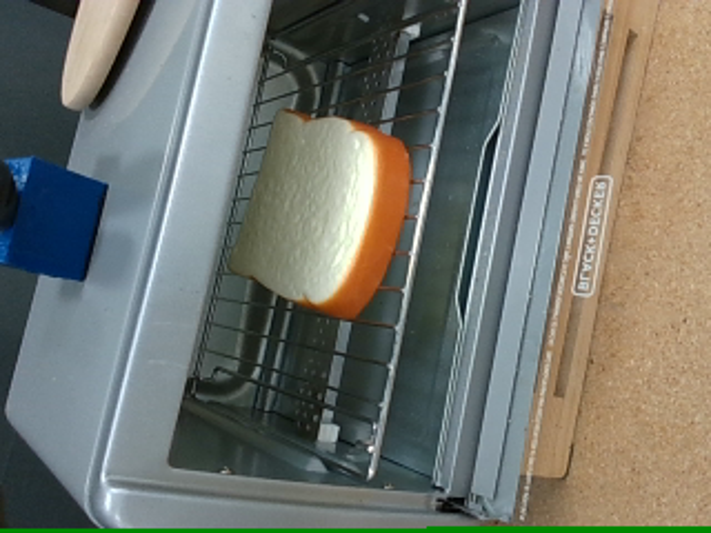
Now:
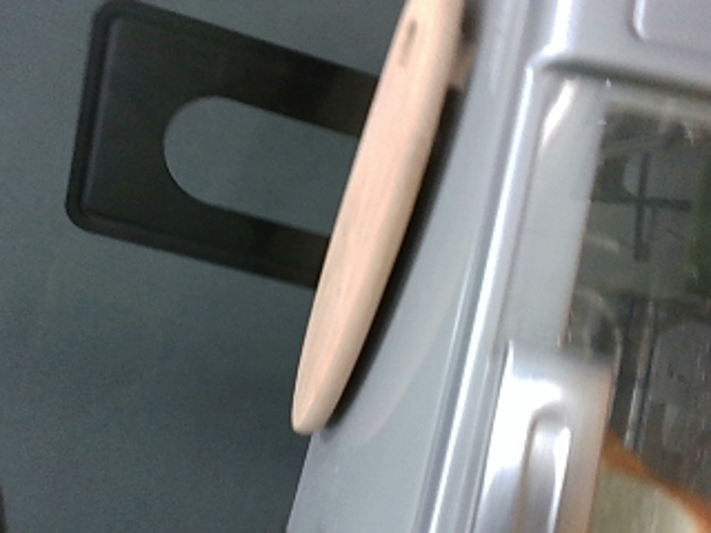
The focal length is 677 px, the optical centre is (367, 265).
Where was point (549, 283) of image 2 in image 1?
out of view
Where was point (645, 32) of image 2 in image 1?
out of view
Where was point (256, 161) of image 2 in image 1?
out of view
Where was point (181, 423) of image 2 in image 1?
out of view
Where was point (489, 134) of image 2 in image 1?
out of view
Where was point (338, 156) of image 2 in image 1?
out of view
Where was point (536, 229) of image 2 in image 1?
out of view
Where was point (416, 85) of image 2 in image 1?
out of view
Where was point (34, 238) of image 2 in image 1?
out of view
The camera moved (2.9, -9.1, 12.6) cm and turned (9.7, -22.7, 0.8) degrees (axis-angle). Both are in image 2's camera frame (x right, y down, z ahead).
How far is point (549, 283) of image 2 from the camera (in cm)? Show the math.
Match in image 1: out of view, so can't triangulate
Depth ≈ 18.1 cm
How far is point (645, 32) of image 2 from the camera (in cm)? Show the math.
Match in image 1: out of view, so can't triangulate
Depth ≈ 18.8 cm
